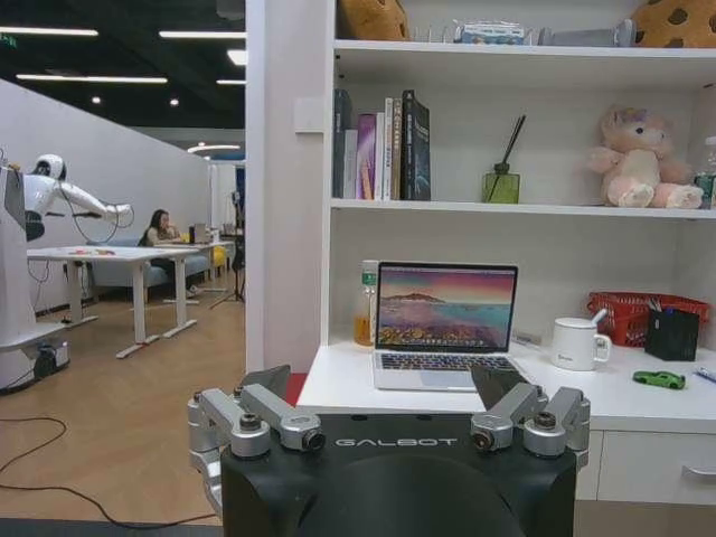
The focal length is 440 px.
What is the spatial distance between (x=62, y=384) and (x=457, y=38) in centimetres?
293.3

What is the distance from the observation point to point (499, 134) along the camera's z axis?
1.198m

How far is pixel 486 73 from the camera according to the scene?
1.071 metres

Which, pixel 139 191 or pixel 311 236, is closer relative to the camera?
pixel 311 236

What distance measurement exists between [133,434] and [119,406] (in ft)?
1.265

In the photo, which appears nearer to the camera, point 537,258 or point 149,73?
point 537,258

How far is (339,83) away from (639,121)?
773mm

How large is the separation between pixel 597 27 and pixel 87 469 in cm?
235.7

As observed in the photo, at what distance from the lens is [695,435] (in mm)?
701

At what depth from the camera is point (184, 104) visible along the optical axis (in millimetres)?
6522

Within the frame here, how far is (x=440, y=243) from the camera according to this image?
1.242 metres

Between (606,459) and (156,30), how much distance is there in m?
7.483

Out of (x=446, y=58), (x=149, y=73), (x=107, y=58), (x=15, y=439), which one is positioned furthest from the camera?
(x=149, y=73)

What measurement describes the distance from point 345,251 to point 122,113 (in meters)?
6.632

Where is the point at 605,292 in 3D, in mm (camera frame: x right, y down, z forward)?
(686, 51, 1226)

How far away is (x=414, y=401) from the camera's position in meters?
0.735

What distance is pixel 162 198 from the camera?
21.103 feet

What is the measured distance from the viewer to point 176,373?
9.646ft

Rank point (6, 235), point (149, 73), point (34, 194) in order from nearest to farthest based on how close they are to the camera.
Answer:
point (6, 235)
point (34, 194)
point (149, 73)

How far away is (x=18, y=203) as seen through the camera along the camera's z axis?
2546mm

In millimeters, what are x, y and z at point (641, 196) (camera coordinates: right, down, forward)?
(649, -180, 1009)

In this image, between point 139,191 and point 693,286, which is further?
point 139,191

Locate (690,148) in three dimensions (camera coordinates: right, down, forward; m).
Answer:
(0.892, -0.341, 1.180)
